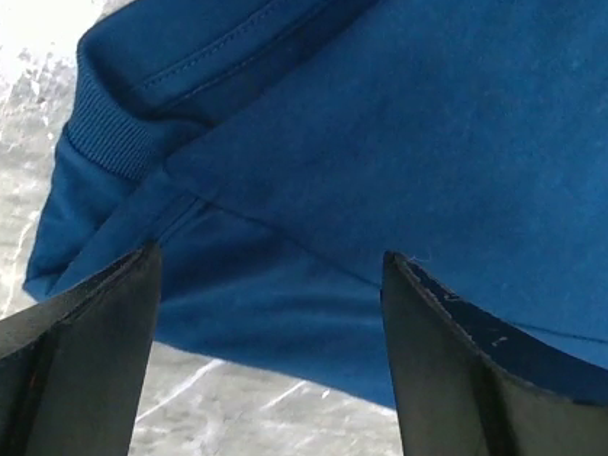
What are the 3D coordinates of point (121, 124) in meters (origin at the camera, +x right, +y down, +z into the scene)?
(-0.046, -0.026, 0.141)

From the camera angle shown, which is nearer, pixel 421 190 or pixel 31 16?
pixel 31 16

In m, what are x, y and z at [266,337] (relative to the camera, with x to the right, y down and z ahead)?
(-0.013, 0.036, 0.190)

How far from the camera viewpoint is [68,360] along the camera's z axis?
0.091m

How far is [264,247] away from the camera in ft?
0.553

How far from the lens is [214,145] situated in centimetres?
14.8

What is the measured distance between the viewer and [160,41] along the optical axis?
0.441ft

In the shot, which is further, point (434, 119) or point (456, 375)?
point (434, 119)

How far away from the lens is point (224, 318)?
0.595 ft

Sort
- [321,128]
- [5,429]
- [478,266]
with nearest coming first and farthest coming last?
[5,429]
[321,128]
[478,266]

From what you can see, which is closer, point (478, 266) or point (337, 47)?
point (337, 47)

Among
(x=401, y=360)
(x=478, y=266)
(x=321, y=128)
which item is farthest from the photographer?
(x=478, y=266)

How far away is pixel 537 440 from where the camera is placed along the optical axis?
0.188 feet

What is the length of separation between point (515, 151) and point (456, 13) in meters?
0.045

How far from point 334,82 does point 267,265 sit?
5.8cm

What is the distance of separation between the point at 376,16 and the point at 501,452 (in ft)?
0.341

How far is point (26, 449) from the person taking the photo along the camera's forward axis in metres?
0.078

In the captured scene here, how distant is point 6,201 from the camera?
155mm

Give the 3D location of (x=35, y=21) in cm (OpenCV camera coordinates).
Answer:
(-6.3, -4.9, 12.9)

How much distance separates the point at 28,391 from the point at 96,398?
2.7cm

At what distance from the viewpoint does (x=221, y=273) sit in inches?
6.65

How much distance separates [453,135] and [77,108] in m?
0.100

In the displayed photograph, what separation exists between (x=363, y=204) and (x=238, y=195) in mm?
36
